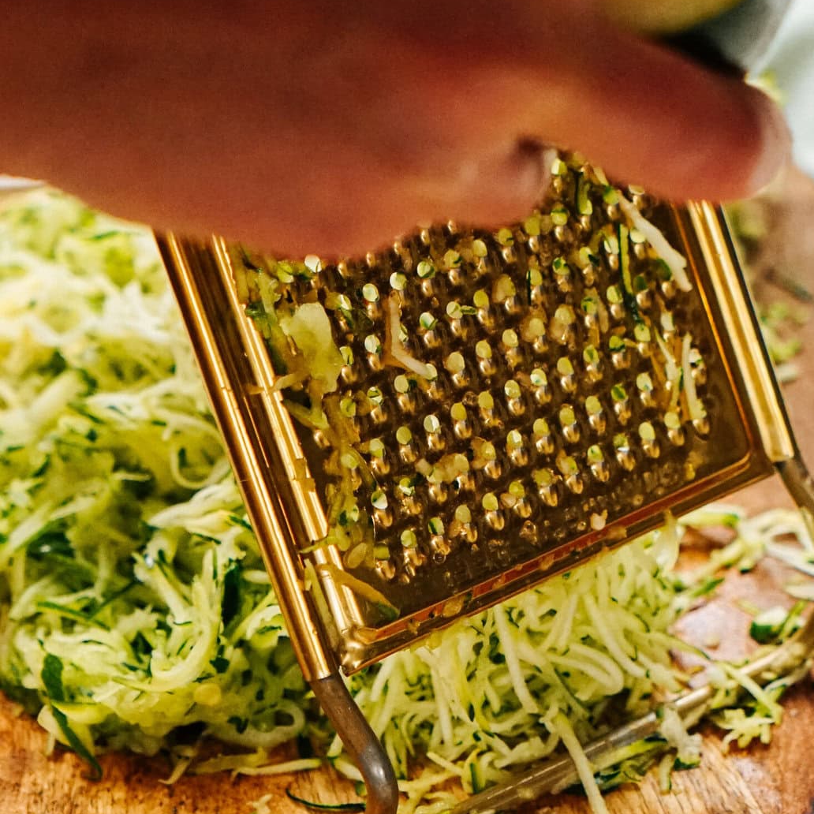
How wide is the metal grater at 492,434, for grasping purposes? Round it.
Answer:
Approximately 10 cm
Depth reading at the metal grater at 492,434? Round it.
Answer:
Approximately 40 cm
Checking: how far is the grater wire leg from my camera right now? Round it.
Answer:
Approximately 40 cm
